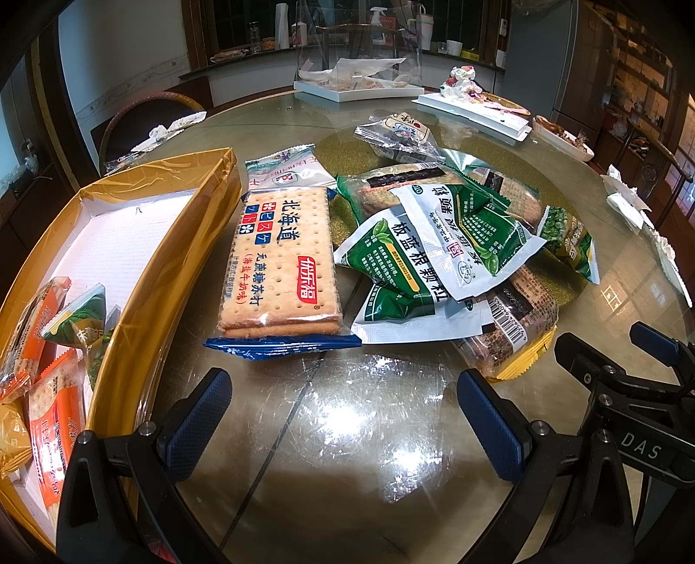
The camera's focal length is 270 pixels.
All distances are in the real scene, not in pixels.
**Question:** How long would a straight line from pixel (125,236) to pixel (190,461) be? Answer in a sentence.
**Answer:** distance from pixel (125,236) to pixel (190,461) is roughly 0.191 m

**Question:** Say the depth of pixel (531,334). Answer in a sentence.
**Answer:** Pixel (531,334) sits 0.101 m from the camera.

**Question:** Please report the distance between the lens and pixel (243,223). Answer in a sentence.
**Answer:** Pixel (243,223) is at a depth of 0.139 m.

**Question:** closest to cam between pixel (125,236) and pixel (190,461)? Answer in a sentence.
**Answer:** From the camera's viewpoint, the closer of pixel (125,236) and pixel (190,461) is pixel (190,461).

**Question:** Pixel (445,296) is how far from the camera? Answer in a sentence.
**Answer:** The distance from the camera to pixel (445,296) comes out to 0.108 m.

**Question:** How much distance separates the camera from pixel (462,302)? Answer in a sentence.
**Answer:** The depth of pixel (462,302) is 0.109 m.

